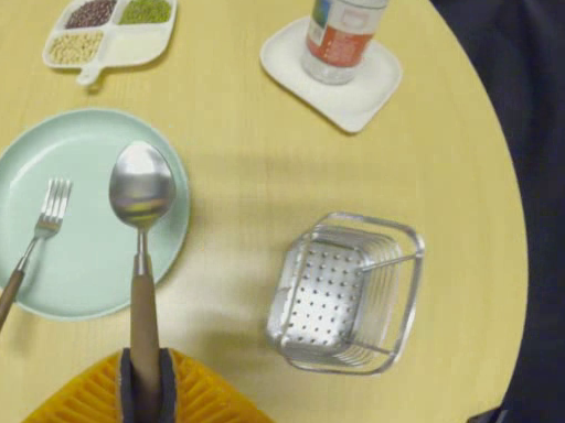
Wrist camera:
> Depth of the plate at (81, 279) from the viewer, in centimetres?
25.7
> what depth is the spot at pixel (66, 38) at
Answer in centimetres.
32.4
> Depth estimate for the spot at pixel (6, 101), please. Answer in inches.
11.9
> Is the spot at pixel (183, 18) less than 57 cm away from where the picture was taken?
yes
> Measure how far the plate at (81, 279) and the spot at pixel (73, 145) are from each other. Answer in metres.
0.148
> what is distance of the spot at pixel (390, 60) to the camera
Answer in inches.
14.6
